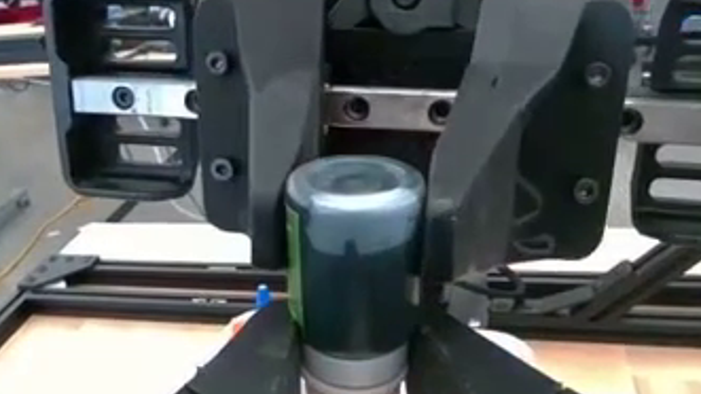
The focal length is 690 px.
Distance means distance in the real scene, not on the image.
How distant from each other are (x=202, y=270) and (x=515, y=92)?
0.564 metres

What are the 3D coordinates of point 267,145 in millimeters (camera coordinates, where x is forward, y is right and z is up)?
(112, -14, 8)

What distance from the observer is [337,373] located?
0.313ft

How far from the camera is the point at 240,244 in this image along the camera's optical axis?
73.1 centimetres

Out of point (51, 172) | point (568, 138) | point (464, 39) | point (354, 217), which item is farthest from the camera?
point (51, 172)

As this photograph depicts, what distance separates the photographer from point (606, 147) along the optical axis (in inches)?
5.98

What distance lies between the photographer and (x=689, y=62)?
0.550 feet

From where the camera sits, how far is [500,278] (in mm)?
610

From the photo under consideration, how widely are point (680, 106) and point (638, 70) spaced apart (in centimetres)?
1.5

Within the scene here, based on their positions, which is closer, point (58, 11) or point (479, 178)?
point (479, 178)

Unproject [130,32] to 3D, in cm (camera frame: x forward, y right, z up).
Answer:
(18.2, -6.0, 4.4)

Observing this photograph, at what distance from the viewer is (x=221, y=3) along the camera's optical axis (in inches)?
6.09

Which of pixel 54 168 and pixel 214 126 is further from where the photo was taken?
pixel 54 168

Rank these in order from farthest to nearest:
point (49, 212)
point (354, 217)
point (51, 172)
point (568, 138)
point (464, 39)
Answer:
point (51, 172), point (49, 212), point (464, 39), point (568, 138), point (354, 217)

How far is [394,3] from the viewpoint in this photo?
0.175 metres

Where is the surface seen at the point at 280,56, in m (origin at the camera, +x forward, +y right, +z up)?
(0.142, -0.015, 0.029)

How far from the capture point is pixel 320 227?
0.297ft

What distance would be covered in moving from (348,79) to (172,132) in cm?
5.3

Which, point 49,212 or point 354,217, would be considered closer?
point 354,217

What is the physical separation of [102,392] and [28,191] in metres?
2.956

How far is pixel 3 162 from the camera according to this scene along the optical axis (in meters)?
3.497

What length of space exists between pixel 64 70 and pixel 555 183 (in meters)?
0.126
